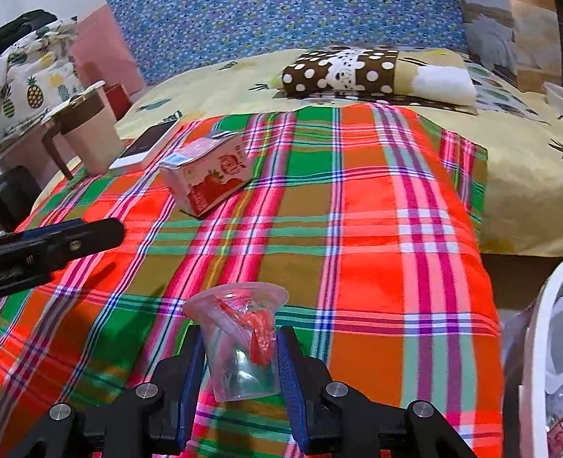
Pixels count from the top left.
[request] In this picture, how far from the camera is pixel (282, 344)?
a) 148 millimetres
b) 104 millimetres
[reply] b
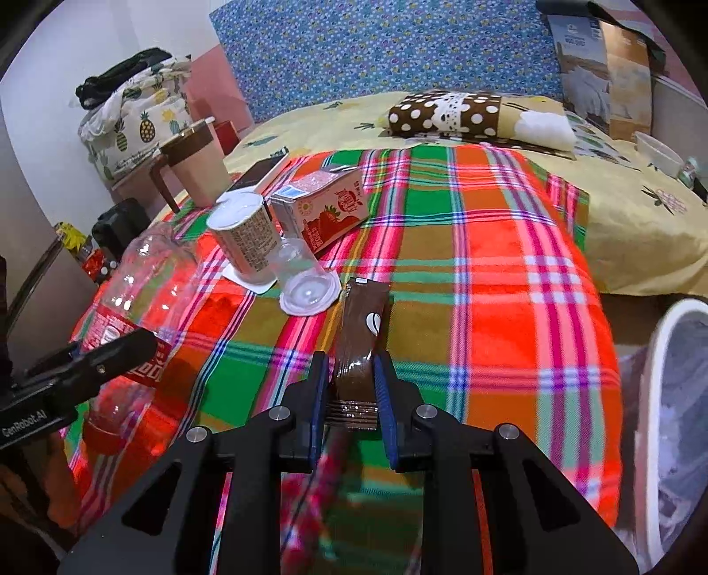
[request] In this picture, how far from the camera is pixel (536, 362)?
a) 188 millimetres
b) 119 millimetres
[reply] b
